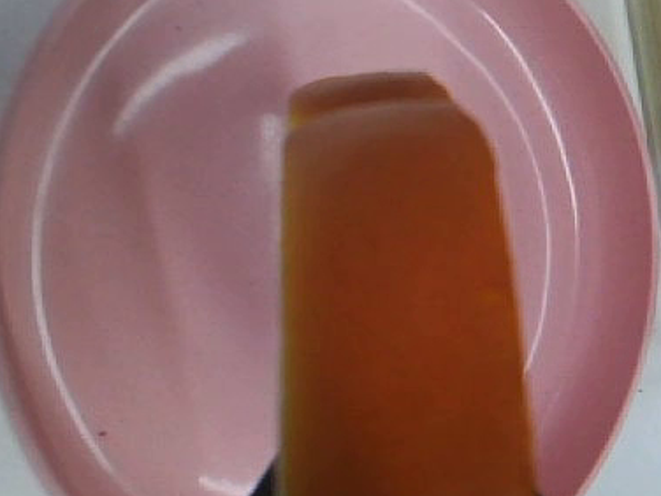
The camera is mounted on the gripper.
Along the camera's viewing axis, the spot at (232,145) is 9.7 in out.
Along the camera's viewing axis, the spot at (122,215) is 9.1 in out.
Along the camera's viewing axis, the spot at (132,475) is 9.0 in out.
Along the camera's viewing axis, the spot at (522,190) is 11.6 in out.
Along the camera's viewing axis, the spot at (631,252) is 11.5 in out.
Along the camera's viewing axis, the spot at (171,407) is 9.3 in out.
